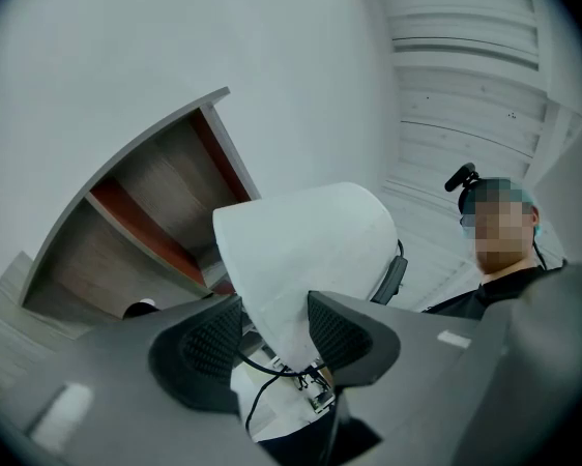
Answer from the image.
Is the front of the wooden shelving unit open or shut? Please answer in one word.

Open

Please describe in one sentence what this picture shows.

The picture shows a low-angle view from a gripper with two dark jaws in front of a smooth, white, curved object, with a wooden shelving unit on the left and a person wearing head-mounted equipment on the right.

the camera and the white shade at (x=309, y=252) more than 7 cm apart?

Yes

